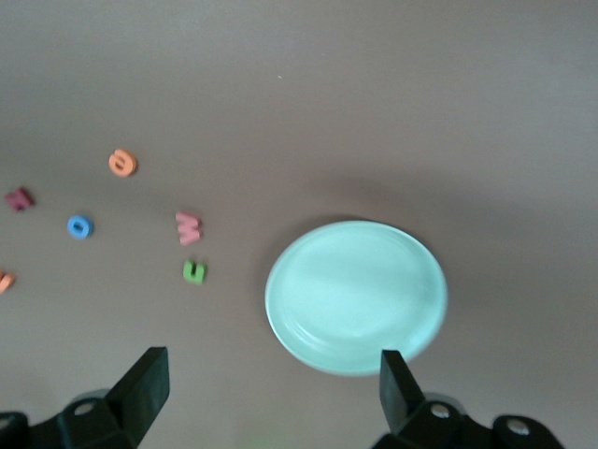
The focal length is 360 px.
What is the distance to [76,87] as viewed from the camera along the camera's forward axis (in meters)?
0.358

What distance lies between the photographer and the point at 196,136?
1.211 feet

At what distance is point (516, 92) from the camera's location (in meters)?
0.338

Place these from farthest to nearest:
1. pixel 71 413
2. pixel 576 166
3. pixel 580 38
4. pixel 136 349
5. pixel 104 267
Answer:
1. pixel 136 349
2. pixel 104 267
3. pixel 576 166
4. pixel 580 38
5. pixel 71 413

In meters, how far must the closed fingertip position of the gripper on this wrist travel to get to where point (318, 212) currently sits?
0.241

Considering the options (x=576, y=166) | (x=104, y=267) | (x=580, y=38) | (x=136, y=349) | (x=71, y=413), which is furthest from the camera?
(x=136, y=349)

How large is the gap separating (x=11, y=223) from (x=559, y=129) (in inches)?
23.54

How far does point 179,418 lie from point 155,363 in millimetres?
459

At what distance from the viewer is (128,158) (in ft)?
1.226

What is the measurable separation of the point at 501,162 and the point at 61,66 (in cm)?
44.7

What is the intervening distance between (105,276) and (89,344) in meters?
0.114

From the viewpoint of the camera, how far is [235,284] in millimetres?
431

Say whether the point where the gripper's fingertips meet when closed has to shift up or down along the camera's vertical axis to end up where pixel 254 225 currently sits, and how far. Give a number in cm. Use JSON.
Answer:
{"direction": "up", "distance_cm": 6.0}

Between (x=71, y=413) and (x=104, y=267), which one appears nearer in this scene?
(x=71, y=413)

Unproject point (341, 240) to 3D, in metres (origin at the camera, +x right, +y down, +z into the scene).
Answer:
(0.044, 0.016, 0.395)

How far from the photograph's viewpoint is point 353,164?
1.216ft

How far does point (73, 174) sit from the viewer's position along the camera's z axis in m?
0.391

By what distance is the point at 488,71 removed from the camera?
1.091 ft

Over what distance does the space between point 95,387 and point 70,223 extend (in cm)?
25.3

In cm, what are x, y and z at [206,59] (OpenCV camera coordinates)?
(-9.1, -15.8, 34.2)

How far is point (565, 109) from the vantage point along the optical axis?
34.1 centimetres

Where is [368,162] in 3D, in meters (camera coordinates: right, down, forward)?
(0.069, -0.065, 0.369)

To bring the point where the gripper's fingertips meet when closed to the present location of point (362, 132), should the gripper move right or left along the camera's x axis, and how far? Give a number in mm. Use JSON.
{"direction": "right", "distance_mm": 71}

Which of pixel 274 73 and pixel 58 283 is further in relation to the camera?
pixel 58 283

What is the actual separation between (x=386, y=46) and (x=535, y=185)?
0.683 feet

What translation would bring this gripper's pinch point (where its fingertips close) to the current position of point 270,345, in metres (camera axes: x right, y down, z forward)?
(-0.028, 0.093, 0.297)

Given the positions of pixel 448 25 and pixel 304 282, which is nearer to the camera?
pixel 448 25
